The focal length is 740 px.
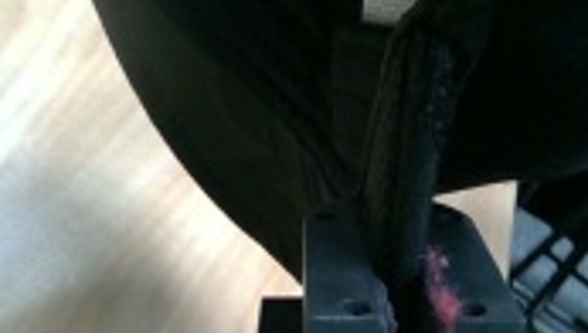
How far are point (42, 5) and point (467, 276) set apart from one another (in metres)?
0.292

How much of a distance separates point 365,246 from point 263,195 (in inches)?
2.57

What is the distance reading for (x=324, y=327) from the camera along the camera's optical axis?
0.256 ft

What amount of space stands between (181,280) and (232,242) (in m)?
0.031

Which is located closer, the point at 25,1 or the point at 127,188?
the point at 127,188

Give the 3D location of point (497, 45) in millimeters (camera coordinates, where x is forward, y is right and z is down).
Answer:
(80, 22, -13)

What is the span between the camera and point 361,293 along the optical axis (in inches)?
3.26

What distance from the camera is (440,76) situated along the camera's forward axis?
3.17 inches

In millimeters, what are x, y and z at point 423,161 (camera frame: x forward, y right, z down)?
(85, 15, 0)

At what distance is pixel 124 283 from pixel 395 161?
7.17 inches

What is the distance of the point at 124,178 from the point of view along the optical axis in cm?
28.4

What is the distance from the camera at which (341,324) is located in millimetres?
78

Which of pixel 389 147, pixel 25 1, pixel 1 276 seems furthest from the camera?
pixel 25 1

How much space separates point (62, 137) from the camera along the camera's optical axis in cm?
28.4

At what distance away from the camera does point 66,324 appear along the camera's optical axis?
22.9cm

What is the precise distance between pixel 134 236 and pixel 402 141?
19.7cm

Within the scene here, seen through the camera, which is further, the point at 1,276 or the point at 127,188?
the point at 127,188

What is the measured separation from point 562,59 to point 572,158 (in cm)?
1.5

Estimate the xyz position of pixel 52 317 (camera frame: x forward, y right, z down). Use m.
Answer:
(0.228, -0.075, 0.047)

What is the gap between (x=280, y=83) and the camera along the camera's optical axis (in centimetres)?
12.6

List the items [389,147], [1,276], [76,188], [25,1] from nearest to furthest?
[389,147], [1,276], [76,188], [25,1]

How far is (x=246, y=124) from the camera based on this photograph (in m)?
0.143
